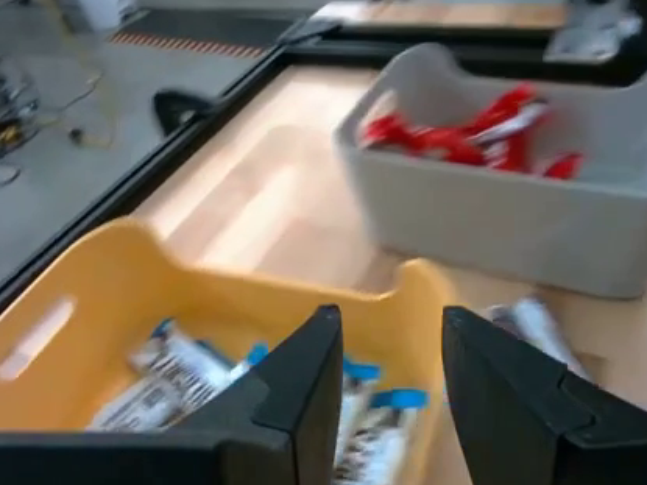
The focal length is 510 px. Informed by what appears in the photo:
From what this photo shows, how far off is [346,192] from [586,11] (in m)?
0.319

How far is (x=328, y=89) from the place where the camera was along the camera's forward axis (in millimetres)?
513

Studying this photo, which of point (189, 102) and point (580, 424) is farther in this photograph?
point (189, 102)

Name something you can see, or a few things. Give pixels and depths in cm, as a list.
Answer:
- orange basket (78, 320): 27.2 cm

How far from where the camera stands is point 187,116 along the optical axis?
49.3 centimetres

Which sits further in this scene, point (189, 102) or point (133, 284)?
point (189, 102)

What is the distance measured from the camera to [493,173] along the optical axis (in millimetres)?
246

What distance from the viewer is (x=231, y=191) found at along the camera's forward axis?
16.45 inches

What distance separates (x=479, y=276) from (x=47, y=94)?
10.292ft

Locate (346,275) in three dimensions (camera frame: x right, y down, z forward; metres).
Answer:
(0.016, 0.021, 0.327)

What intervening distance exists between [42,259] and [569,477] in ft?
1.301

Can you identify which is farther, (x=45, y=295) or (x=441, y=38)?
(x=441, y=38)

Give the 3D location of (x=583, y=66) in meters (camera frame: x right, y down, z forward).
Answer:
(0.225, -0.152, 0.422)

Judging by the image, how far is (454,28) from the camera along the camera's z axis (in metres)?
0.525

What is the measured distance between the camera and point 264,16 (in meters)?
3.152

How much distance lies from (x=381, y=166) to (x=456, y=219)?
0.052 metres

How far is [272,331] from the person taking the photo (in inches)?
11.24

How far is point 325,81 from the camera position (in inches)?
20.79
